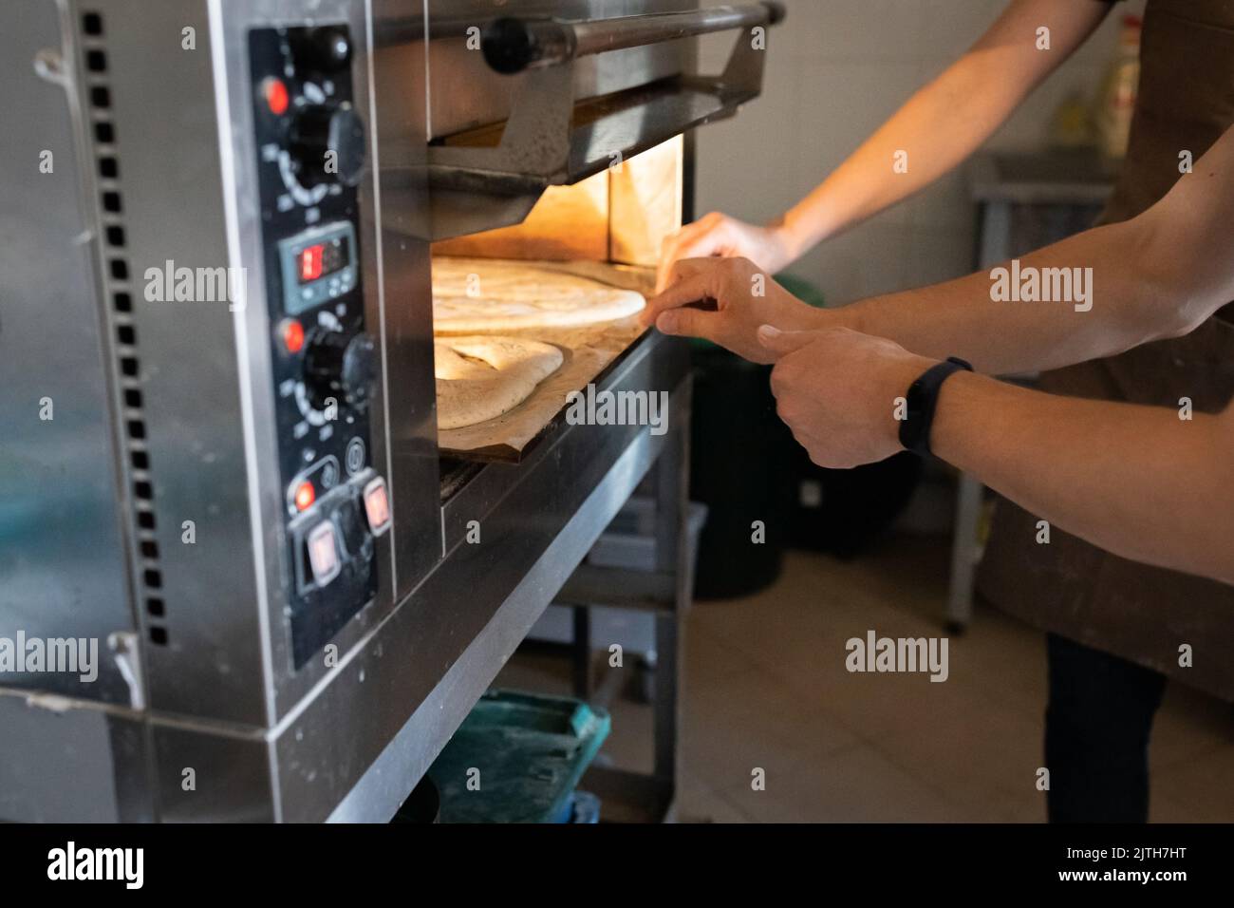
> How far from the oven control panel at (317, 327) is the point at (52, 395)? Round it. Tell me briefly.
Looks like 0.2 meters.
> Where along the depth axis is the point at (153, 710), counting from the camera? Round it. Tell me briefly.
Looks like 1.3 meters.
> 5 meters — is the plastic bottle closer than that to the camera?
Yes.
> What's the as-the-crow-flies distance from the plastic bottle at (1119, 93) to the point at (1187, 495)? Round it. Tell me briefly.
Approximately 1.9 meters.
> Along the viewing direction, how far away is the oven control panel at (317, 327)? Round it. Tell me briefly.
It's roughly 1.3 meters from the lens.
